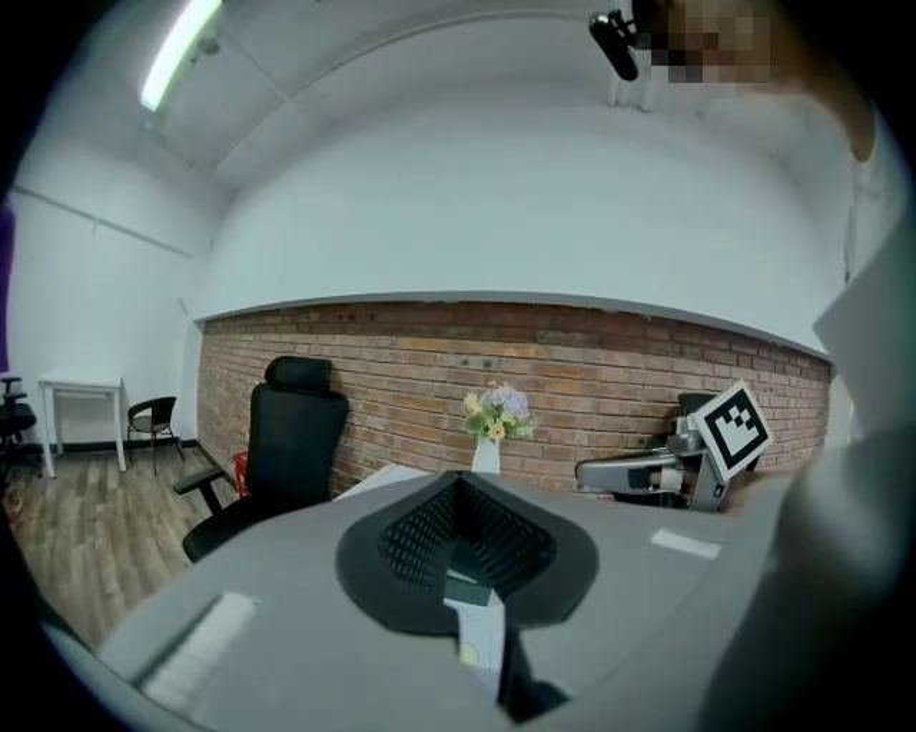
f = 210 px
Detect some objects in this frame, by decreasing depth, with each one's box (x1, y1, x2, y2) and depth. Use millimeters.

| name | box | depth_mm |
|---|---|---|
| black chair | [173, 356, 349, 562] | 817 |
| white side table | [335, 463, 429, 500] | 735 |
| white vase | [471, 436, 501, 475] | 624 |
| flower bouquet | [464, 382, 537, 473] | 561 |

